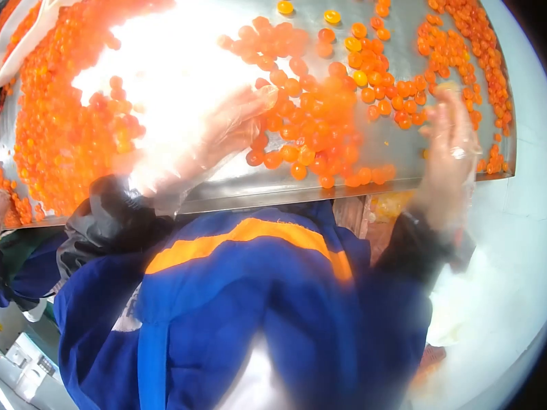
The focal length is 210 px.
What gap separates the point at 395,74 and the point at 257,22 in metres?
0.239

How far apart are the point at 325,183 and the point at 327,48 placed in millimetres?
213

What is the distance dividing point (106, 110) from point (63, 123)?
0.485 feet

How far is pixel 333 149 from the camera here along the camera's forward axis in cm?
30.4

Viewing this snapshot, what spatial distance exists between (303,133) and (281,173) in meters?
0.070

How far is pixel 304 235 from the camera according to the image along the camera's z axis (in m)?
0.228

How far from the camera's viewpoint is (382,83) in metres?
0.264

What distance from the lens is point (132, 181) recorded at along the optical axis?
19.9 centimetres

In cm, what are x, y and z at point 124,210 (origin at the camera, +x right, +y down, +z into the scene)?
(-16.3, 0.6, 19.4)

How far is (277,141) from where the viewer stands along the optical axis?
30.9 centimetres

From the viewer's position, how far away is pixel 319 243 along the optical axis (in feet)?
0.731

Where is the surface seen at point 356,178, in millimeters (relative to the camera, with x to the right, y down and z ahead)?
(134, -41, 321)

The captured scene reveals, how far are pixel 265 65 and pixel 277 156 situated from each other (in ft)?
0.464

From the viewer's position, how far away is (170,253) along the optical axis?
198 millimetres

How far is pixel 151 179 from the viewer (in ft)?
0.660

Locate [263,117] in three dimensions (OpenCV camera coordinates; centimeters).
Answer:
(-1.2, -12.7, 29.1)

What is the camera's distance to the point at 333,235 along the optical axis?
28.4cm
